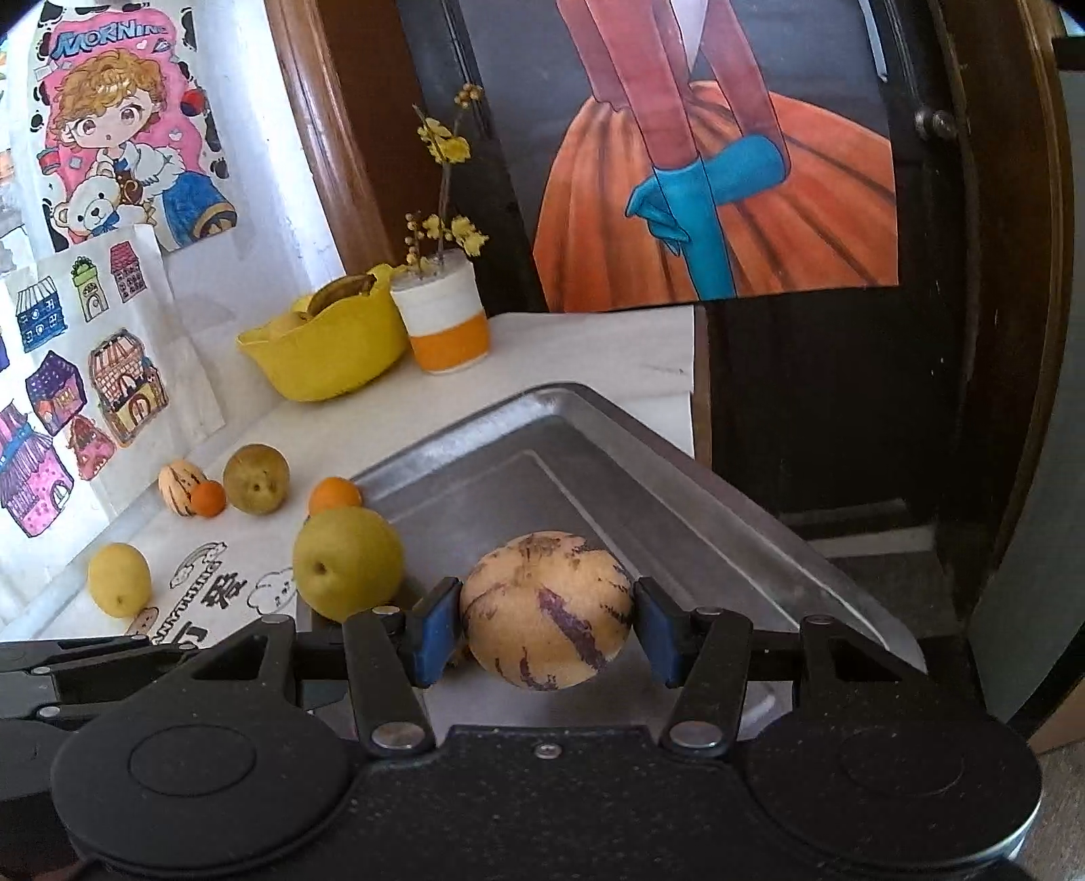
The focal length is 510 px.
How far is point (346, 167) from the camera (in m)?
0.505
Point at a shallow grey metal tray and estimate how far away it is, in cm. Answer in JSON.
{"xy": [555, 457], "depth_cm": 29.4}
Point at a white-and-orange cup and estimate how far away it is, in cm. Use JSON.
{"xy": [442, 313], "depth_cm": 44.4}
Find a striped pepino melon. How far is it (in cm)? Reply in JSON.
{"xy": [548, 604], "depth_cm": 11.6}
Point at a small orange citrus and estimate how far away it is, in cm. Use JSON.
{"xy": [333, 490], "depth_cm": 28.7}
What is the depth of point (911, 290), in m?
0.638
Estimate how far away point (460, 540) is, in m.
0.259
